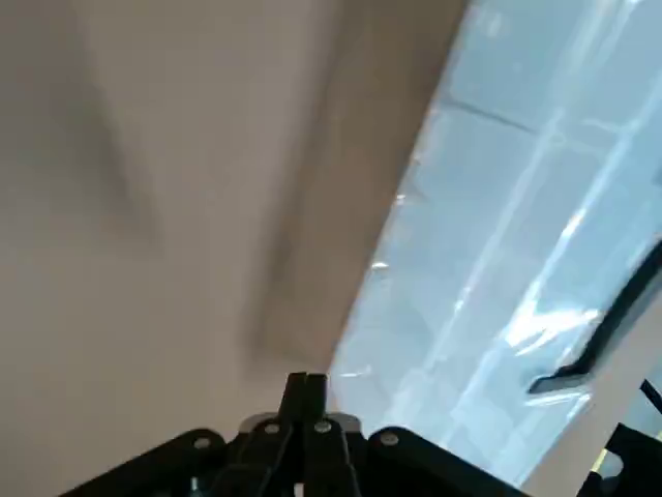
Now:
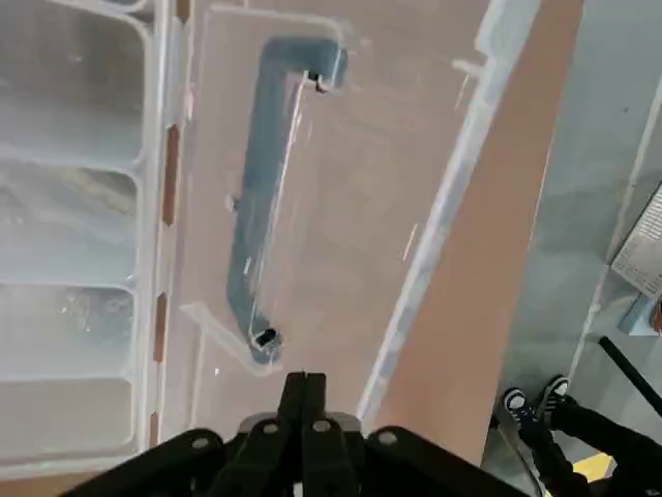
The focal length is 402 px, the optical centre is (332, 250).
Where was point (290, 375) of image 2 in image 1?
on the gripper
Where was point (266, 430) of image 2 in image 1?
on the gripper
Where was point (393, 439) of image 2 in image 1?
on the gripper
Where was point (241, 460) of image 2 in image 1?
on the gripper
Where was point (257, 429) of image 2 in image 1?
on the gripper
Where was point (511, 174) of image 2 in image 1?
out of view
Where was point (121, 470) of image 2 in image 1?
on the gripper
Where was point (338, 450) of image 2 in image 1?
on the gripper
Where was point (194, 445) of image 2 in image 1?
on the gripper
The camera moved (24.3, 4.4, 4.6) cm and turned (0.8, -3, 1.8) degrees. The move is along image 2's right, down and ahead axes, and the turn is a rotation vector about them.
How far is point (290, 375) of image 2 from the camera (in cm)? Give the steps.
Match in image 1: it moves with the camera, so can't triangulate
Depth ≈ 14.8 cm
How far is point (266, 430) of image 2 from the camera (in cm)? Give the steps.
Match in image 1: it moves with the camera, so can't triangulate
Depth ≈ 10.7 cm
